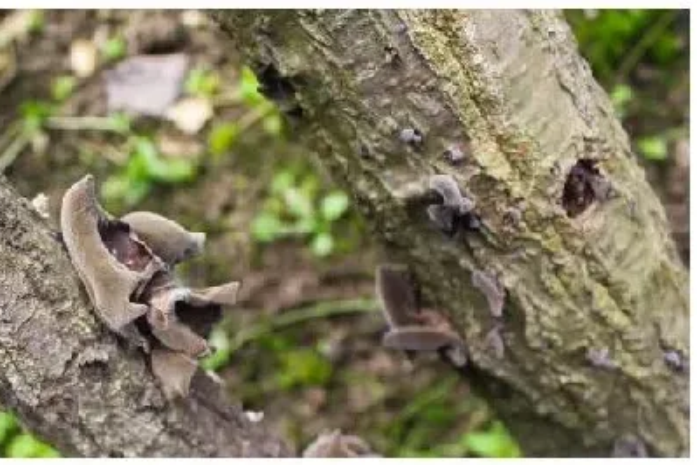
**Question:** Please report the distance between the lens and the wood ear fungus @ column 144, row 282.
**Answer:** 28.6 inches.

**Question:** How far does the mushroom cap @ column 165, row 236 lie from the point of view of this shot?
**Answer:** 29.7 inches.

**Question:** Looking at this photo, what's the depth of pixel column 610, row 182?
**Answer:** 31.0 inches.

**Question:** Tell me the distance from the camera to pixel column 142, row 242.
**Answer:** 29.3 inches.

**Question:** Find the distance between pixel column 107, row 378 and the camera.
**Answer:** 30.1 inches.

